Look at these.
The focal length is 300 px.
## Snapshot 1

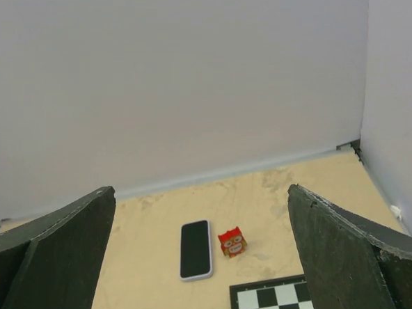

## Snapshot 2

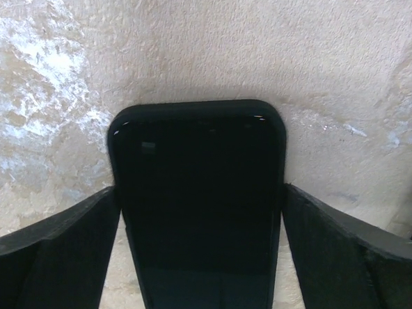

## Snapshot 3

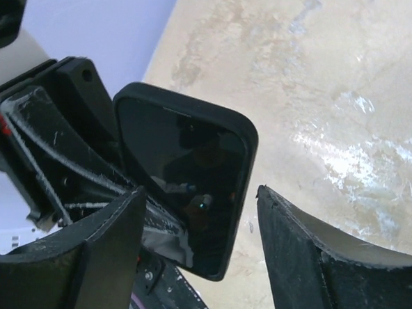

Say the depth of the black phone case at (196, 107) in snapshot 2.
The black phone case at (196, 107) in snapshot 2 sits 0.125 m from the camera.
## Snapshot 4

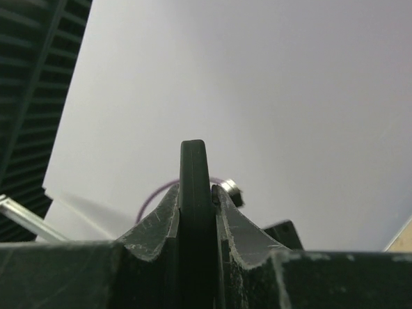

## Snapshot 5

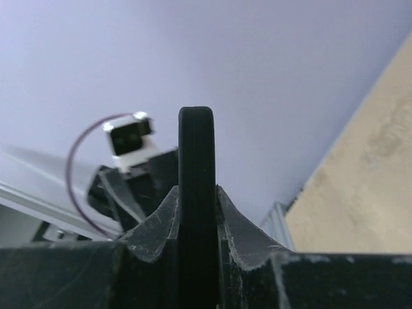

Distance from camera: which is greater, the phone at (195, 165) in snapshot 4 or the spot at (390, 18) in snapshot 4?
Between the phone at (195, 165) in snapshot 4 and the spot at (390, 18) in snapshot 4, the object deeper in the scene is the spot at (390, 18) in snapshot 4.
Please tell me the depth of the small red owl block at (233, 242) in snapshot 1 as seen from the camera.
The small red owl block at (233, 242) in snapshot 1 lies at roughly 0.634 m from the camera.
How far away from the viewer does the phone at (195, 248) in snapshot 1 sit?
The phone at (195, 248) in snapshot 1 is at a depth of 0.691 m.
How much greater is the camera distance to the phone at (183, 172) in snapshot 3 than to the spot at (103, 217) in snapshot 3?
The additional distance from the camera to the phone at (183, 172) in snapshot 3, beyond the spot at (103, 217) in snapshot 3, is 0.053 m.
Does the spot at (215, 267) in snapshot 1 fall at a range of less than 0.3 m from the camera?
nope
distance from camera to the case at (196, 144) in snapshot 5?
In camera coordinates, the case at (196, 144) in snapshot 5 has a depth of 0.111 m.
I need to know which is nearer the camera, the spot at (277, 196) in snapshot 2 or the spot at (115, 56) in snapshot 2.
Comparing the spot at (277, 196) in snapshot 2 and the spot at (115, 56) in snapshot 2, the smaller distance from the camera belongs to the spot at (115, 56) in snapshot 2.
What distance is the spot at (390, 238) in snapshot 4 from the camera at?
The spot at (390, 238) in snapshot 4 has a depth from the camera of 0.715 m.
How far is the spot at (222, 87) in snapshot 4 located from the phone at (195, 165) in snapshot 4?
distance from the spot at (222, 87) in snapshot 4 to the phone at (195, 165) in snapshot 4 is roughly 0.634 m
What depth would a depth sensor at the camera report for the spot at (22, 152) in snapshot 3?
The spot at (22, 152) in snapshot 3 has a depth from the camera of 0.169 m.
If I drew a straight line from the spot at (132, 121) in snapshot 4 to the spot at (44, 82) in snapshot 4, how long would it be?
The vector from the spot at (132, 121) in snapshot 4 to the spot at (44, 82) in snapshot 4 has a length of 2.147 m.
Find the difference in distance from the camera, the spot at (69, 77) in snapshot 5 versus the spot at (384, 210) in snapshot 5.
Measured from the camera, the spot at (69, 77) in snapshot 5 sits behind the spot at (384, 210) in snapshot 5 by 0.315 m.
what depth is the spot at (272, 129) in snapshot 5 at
From the lens, the spot at (272, 129) in snapshot 5 is about 0.778 m away.
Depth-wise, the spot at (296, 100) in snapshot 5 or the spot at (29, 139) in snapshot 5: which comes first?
Comparing the spot at (296, 100) in snapshot 5 and the spot at (29, 139) in snapshot 5, the smaller distance from the camera belongs to the spot at (296, 100) in snapshot 5.
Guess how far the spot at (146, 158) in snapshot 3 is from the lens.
By my estimate, the spot at (146, 158) in snapshot 3 is 0.161 m from the camera.
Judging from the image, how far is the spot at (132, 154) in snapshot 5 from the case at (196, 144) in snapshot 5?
Straight-line distance, the spot at (132, 154) in snapshot 5 to the case at (196, 144) in snapshot 5: 0.289 m.
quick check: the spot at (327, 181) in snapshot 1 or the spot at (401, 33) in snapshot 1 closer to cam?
Looking at the spot at (327, 181) in snapshot 1 and the spot at (401, 33) in snapshot 1, the camera sits closer to the spot at (401, 33) in snapshot 1.
